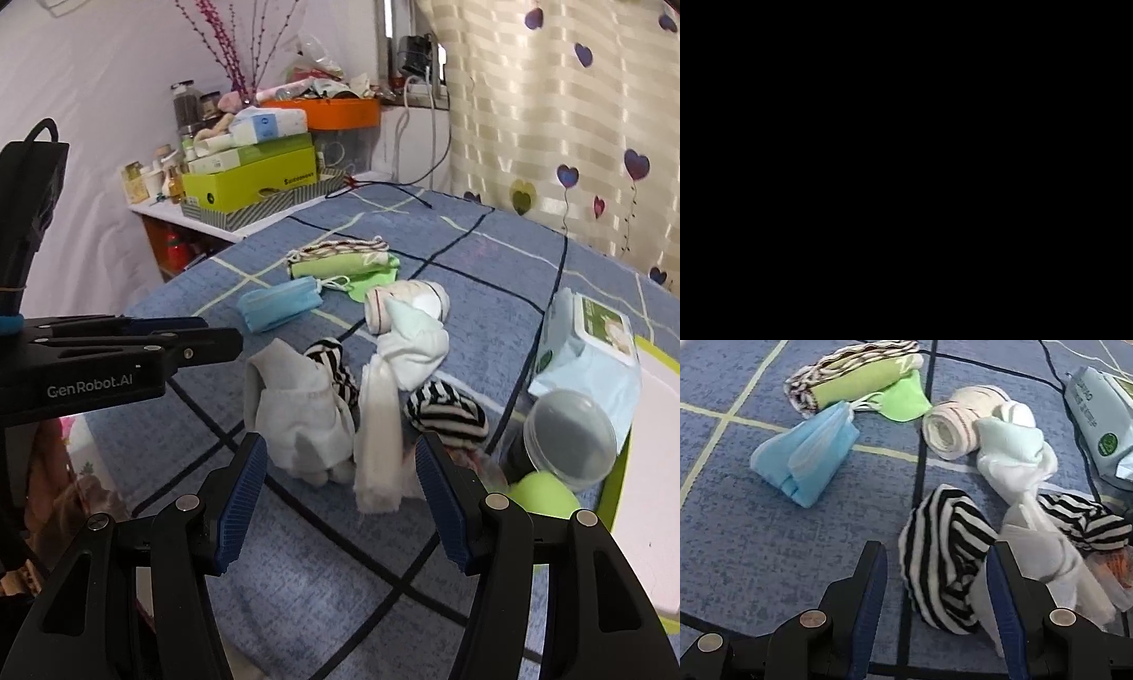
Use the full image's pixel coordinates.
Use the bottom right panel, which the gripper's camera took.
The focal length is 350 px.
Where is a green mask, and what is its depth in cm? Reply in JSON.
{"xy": [902, 399], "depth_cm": 31.0}
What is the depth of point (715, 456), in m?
0.222
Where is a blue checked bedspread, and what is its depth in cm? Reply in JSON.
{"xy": [736, 535], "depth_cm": 18.9}
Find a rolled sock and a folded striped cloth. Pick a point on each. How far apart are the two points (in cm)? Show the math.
Rolled sock: pixel (964, 417), depth ≈ 25.6 cm
Folded striped cloth: pixel (851, 372), depth ≈ 25.9 cm
Gap in the image plane ≈ 9.4 cm
Depth gap = 25.9 − 25.6 = 0.3 cm
Total distance = √(gap in the image plane² + depth gap²) = √(9.4² + 0.3²) = 9.4 cm
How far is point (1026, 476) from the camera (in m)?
0.225
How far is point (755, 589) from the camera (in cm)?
17.2
